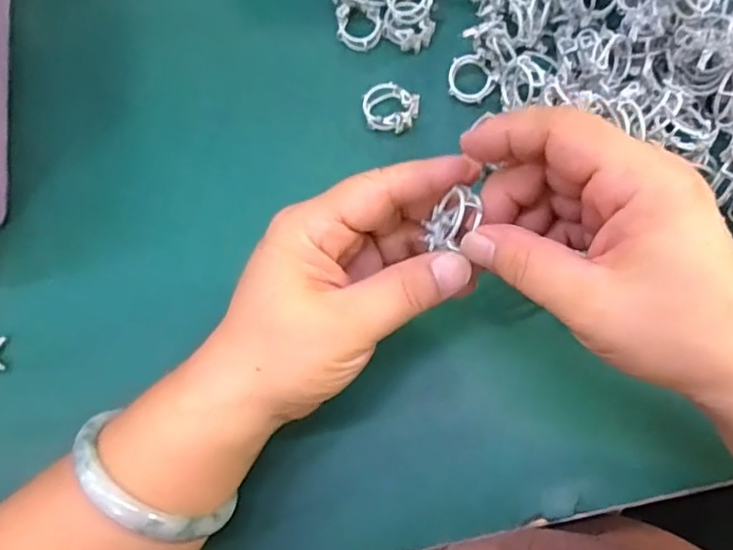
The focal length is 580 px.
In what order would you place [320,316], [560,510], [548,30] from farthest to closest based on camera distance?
1. [548,30]
2. [560,510]
3. [320,316]

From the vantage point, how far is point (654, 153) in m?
0.172

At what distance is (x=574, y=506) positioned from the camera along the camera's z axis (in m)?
0.257

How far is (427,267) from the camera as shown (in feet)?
0.717

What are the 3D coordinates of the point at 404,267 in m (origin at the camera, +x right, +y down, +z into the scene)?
(0.016, -0.002, 0.219)

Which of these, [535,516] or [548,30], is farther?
[548,30]

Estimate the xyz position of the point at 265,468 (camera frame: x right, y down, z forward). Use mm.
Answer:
(-47, 94, 286)

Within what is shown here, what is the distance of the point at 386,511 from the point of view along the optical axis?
268 mm

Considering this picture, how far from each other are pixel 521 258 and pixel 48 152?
28.2 centimetres

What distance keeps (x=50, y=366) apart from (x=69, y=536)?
4.88 inches

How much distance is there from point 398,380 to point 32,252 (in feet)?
0.689

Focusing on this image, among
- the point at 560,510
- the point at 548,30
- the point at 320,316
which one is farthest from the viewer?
the point at 548,30

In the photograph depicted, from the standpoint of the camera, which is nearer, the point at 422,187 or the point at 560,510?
the point at 422,187

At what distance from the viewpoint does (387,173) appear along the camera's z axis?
22.4 cm

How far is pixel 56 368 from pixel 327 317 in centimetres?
18.5

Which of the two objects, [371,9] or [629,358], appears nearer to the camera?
[629,358]

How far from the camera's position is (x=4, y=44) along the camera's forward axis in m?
0.372

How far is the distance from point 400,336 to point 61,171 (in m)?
0.211

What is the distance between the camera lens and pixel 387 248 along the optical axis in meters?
0.256

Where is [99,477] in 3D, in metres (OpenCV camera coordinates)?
(-0.098, 0.077, 0.232)

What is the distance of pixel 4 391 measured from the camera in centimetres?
32.0

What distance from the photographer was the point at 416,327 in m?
0.296

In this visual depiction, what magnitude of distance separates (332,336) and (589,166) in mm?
107
